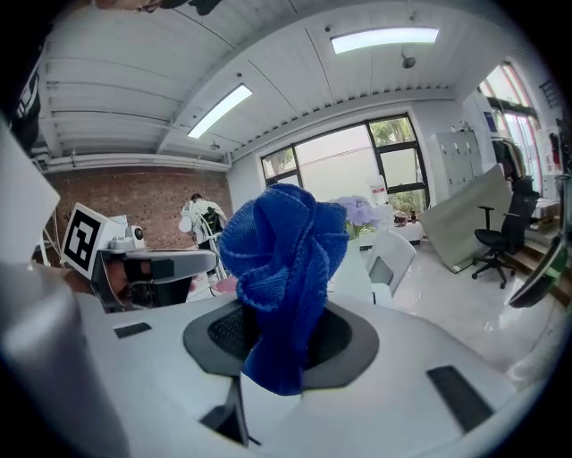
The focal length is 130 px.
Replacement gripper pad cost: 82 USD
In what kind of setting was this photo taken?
An indoor workshop or office space
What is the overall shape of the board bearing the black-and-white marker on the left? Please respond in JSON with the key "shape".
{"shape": "square"}
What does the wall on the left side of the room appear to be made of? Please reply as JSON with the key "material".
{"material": "brick"}
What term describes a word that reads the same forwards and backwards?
A palindrome
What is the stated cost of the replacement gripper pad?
The replacement gripper pad costs 82 USD.
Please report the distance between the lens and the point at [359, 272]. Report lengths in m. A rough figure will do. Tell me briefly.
Its depth is about 0.30 m.
